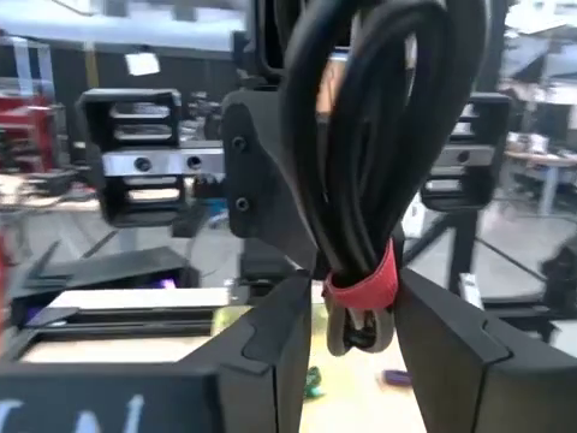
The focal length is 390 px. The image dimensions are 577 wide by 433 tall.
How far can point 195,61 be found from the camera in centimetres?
496.3

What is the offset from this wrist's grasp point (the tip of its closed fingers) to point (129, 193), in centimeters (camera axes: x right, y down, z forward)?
(-8.7, -3.0, 6.4)

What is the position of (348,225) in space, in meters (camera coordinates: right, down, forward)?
(0.014, 0.002, 0.088)

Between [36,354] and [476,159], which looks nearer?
[476,159]

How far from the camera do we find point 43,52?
4848 mm

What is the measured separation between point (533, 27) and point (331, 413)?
17.223 feet

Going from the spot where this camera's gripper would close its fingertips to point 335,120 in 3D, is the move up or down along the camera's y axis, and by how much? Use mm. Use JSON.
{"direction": "up", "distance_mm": 39}

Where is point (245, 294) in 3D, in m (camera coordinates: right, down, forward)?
(-0.077, 0.142, 0.720)

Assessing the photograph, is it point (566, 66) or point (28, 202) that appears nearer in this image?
point (28, 202)

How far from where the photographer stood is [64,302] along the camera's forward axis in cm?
78.7

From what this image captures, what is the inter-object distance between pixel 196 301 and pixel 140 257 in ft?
2.735

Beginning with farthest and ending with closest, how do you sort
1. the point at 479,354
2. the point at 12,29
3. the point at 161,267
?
the point at 12,29 > the point at 161,267 > the point at 479,354

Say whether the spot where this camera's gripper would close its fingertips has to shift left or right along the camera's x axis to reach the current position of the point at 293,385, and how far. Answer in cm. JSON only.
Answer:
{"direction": "left", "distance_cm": 1.8}

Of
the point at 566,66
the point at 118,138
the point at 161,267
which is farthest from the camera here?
the point at 566,66

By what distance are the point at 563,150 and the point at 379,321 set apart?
18.065 ft

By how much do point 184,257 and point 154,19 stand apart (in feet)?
14.276

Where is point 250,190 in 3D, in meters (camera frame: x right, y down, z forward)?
(-0.015, -0.010, 0.156)

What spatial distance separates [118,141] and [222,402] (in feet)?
0.510

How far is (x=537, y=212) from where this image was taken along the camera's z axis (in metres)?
4.669

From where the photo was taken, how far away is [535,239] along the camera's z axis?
3.955m

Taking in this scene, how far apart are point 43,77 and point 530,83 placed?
580.6 centimetres

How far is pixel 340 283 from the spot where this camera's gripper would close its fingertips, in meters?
0.008

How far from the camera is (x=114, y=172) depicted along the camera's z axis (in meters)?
0.170

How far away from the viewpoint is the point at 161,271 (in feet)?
4.657

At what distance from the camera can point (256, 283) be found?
0.716 m

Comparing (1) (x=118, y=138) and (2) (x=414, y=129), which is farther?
(1) (x=118, y=138)

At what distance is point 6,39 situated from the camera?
15.686 feet
